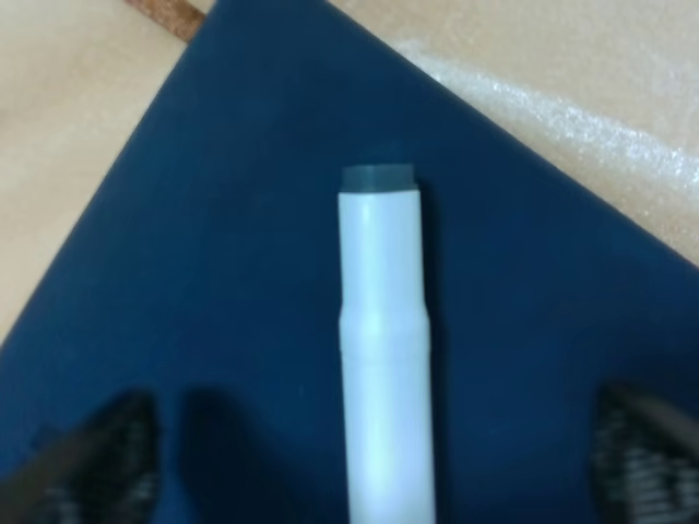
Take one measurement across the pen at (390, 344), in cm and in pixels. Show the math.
Real span ≈ 1.9 cm
Edge pixels: (339, 346), (431, 343)
Span in pixels = √((431 − 339)² + (346 − 343)²) = 92 px
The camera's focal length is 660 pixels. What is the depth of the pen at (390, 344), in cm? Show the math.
Depth = focal length × real span ÷ span in pixels = 660 × 1.9 ÷ 92 = 13.6 cm
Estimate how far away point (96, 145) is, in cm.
16.1
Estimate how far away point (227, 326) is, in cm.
15.2
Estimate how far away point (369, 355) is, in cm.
13.6
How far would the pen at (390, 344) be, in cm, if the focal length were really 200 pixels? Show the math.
Depth = focal length × real span ÷ span in pixels = 200 × 1.9 ÷ 92 = 4.1 cm
